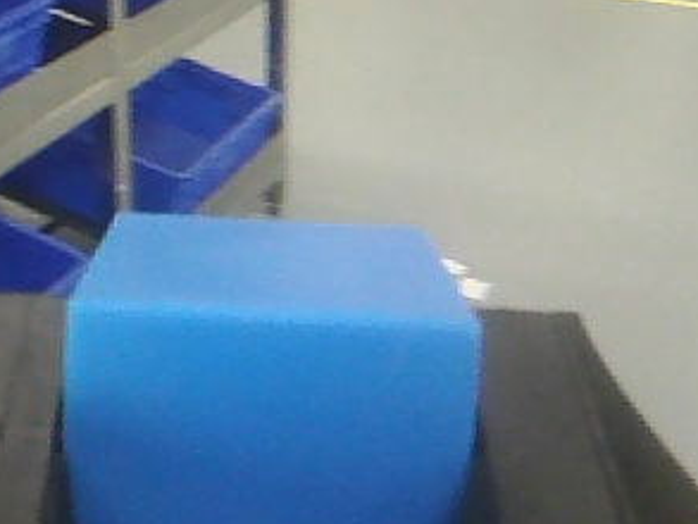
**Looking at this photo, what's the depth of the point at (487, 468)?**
I'd say 9.4 cm.

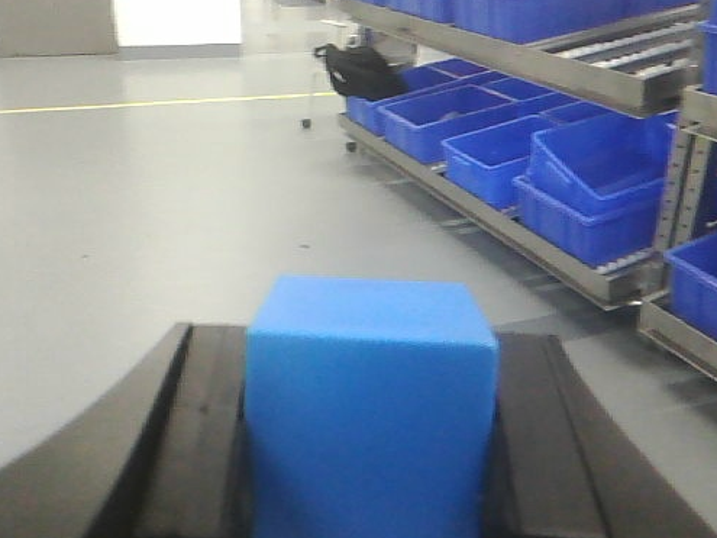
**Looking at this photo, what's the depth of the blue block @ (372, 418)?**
I'd say 9.7 cm.

